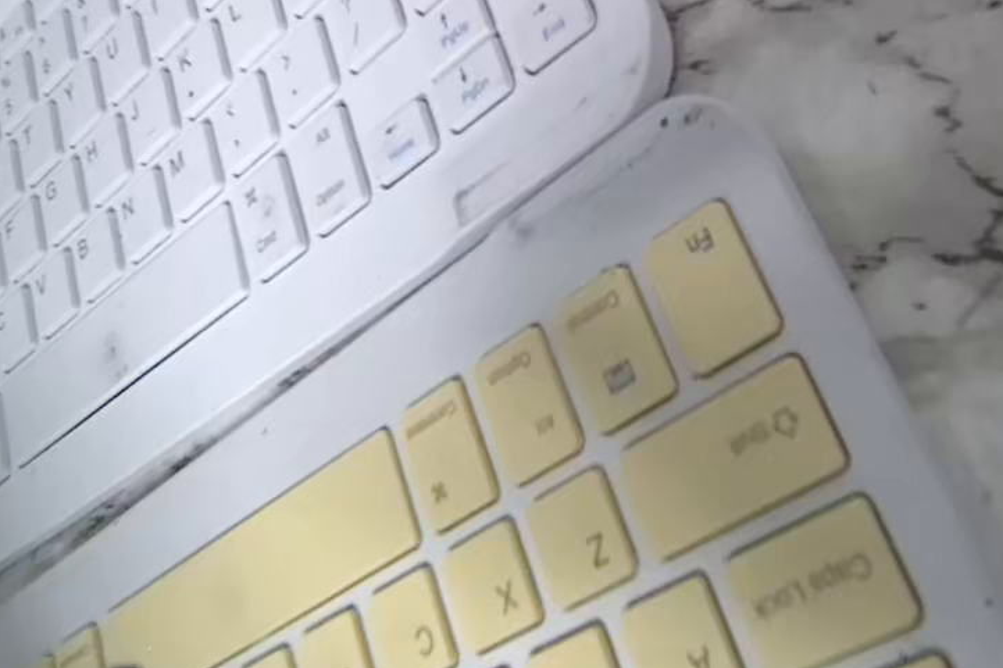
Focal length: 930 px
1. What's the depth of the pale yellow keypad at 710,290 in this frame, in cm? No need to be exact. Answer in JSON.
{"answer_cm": 13}
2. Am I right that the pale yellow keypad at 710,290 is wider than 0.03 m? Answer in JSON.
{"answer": false}
